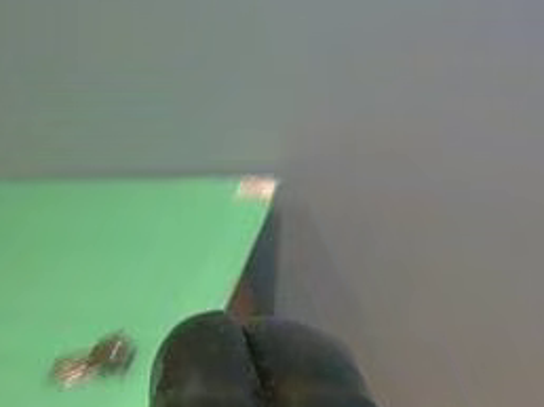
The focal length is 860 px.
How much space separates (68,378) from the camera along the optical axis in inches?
18.80

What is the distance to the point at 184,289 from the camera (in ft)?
1.759

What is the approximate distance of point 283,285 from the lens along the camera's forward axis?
0.696m

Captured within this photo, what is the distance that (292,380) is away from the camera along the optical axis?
74 millimetres

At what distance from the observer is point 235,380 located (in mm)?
72

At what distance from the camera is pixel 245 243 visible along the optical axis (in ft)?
1.877

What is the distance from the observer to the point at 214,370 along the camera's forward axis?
0.073 metres

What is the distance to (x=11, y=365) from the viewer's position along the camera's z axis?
1.626ft
